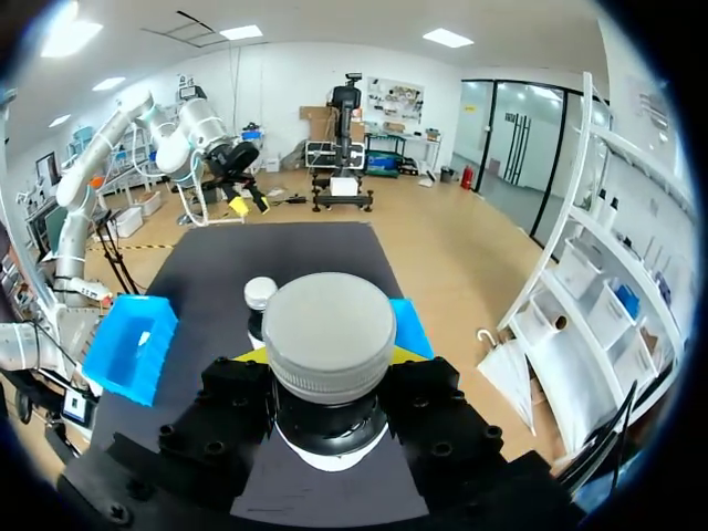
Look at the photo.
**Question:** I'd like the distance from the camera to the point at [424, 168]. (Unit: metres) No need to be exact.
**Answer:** 4.1

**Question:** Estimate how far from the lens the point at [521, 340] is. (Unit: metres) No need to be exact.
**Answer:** 1.1

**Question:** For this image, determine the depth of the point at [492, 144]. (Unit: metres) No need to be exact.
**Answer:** 3.1

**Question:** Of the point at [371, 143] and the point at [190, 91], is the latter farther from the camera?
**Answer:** Nope

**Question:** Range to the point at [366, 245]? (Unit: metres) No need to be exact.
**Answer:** 0.7

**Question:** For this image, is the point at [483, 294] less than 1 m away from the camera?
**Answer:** Nope

